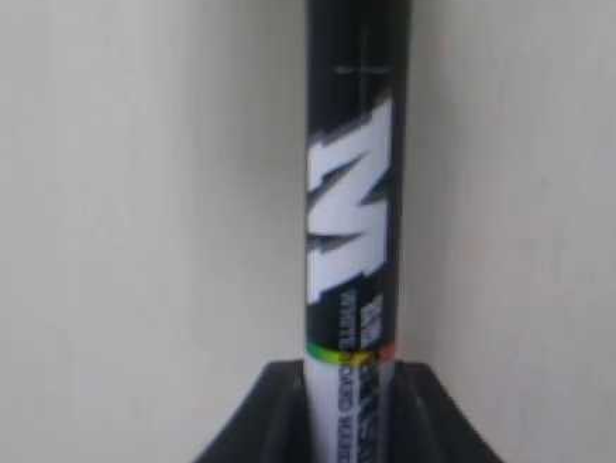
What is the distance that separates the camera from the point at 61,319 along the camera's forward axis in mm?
232

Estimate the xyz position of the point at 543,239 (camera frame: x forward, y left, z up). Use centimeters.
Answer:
(10.6, -3.6, -0.1)

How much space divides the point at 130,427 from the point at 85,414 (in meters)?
0.028

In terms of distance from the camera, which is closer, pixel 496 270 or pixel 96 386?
pixel 496 270

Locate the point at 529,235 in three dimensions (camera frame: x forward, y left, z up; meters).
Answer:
(0.107, -0.035, -0.001)

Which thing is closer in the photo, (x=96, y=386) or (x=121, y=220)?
(x=121, y=220)

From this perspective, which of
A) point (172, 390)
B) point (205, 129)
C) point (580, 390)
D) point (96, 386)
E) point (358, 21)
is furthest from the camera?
point (96, 386)

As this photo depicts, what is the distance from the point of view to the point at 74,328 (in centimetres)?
22.7

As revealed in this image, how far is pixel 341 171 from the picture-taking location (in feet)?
0.297

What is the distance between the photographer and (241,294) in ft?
0.531

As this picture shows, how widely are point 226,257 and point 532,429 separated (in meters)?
0.080

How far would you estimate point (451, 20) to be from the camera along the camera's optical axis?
0.109 metres

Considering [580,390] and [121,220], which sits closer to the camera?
[580,390]

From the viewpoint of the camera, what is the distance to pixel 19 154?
0.751 ft

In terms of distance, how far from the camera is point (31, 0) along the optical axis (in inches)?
7.96

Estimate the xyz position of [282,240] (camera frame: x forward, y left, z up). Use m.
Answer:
(0.148, 0.005, -0.002)

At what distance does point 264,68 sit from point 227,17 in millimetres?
15

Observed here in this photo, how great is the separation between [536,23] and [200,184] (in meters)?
0.089

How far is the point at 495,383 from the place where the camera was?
0.384 ft

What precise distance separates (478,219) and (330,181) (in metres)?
0.033

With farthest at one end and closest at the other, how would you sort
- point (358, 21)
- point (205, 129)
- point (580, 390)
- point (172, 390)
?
point (172, 390), point (205, 129), point (580, 390), point (358, 21)

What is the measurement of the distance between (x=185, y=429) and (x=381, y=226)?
0.395ft

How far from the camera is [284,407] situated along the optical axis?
0.320 feet
